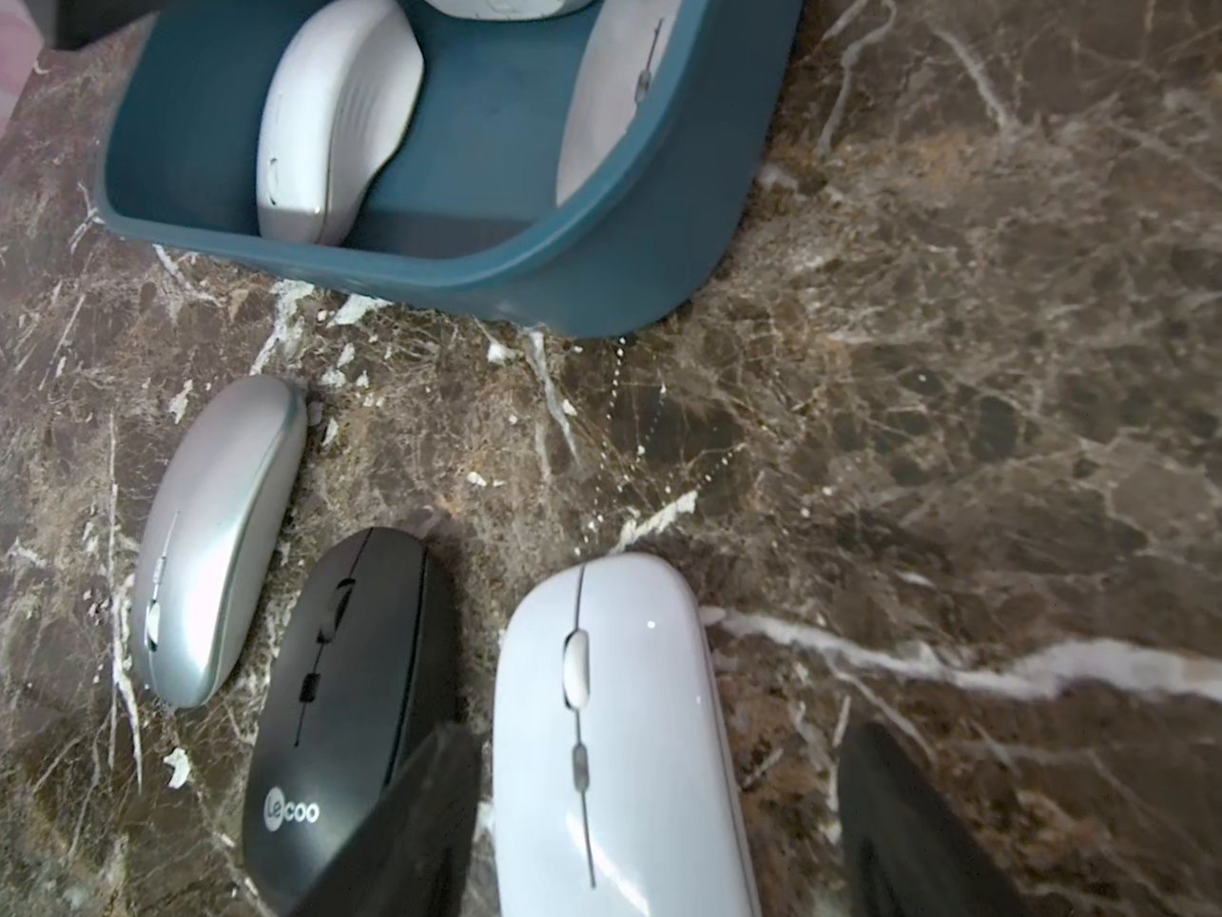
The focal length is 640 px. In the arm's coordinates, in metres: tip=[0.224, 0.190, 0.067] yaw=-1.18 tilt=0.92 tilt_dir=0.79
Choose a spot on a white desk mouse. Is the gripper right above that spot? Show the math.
White desk mouse: pixel (626, 883)
Spot straight below the gripper: (769, 729)
Error right in the image ~ -0.023 m
Error up in the image ~ -0.025 m
Image right, in the arm's axes = (cos(yaw), sin(yaw)) = (cos(-1.18), sin(-1.18)) = (0.381, -0.925)
Image up, in the arm's axes = (-sin(yaw), cos(yaw)) = (0.925, 0.381)
Move = error right * image right + error up * image up = -0.023 * (0.381, -0.925) + (-0.025) * (0.925, 0.381) = (-0.032, 0.012) m
New position = tip + move = (0.224, 0.190) + (-0.032, 0.012) = (0.192, 0.202) m
Distance to move = sqrt((-0.032)**2 + 0.012**2) = 0.034 m
Lined up (within 0.02 m)? 0.034 >= 0.02, so no
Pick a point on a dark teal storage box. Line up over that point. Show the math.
Dark teal storage box: pixel (524, 276)
Spot straight below the gripper: (769, 729)
Error right in the image ~ -0.025 m
Error up in the image ~ 0.079 m
Image right, in the arm's axes = (cos(yaw), sin(yaw)) = (cos(-1.18), sin(-1.18)) = (0.381, -0.925)
Image up, in the arm's axes = (-sin(yaw), cos(yaw)) = (0.925, 0.381)
Move = error right * image right + error up * image up = -0.025 * (0.381, -0.925) + 0.079 * (0.925, 0.381) = (0.064, 0.053) m
New position = tip + move = (0.224, 0.190) + (0.064, 0.053) = (0.288, 0.243) m
Distance to move = sqrt(0.064**2 + 0.053**2) = 0.083 m
Lined up already (within 0.02 m)? 0.083 >= 0.02, so no
